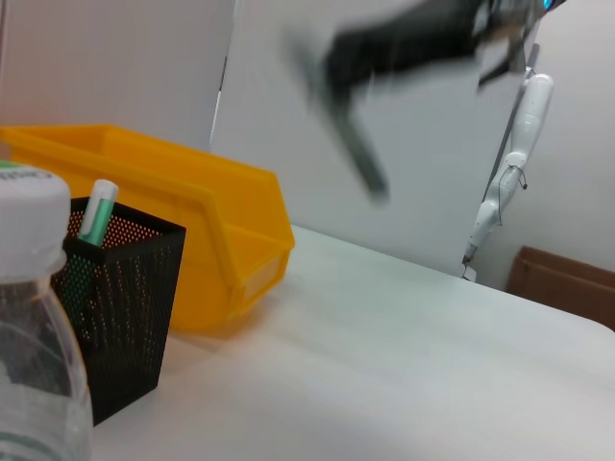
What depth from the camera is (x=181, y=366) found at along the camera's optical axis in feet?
1.348

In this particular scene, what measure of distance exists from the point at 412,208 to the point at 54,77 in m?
0.493

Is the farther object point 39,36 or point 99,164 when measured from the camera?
point 39,36

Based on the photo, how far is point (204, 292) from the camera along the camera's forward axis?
436 millimetres

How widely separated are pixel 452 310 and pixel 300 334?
0.744 ft

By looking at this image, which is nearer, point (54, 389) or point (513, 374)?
point (54, 389)

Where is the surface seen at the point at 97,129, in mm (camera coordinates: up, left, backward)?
(99, 193, -559)

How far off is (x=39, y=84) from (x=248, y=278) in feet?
0.877

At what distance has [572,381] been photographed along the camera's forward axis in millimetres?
545

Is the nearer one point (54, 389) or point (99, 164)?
point (54, 389)

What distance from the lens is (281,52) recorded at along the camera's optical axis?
0.831 m

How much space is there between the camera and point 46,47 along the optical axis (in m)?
0.519

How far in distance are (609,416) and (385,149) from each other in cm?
44.7

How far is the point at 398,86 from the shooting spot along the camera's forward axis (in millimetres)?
799

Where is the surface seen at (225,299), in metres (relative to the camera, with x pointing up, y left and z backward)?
(-0.049, 0.056, -0.432)

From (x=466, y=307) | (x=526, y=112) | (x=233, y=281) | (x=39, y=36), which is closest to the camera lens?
(x=233, y=281)

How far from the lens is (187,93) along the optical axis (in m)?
0.781

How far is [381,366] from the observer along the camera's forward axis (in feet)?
1.585

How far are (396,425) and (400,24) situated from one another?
562mm

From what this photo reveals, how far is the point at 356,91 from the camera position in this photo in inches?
32.10

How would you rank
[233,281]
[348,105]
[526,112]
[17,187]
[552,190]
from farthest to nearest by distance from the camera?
1. [552,190]
2. [526,112]
3. [348,105]
4. [233,281]
5. [17,187]

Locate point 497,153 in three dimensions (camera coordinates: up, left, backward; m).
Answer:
(0.107, -0.261, -0.784)

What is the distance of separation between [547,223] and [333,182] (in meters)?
2.132
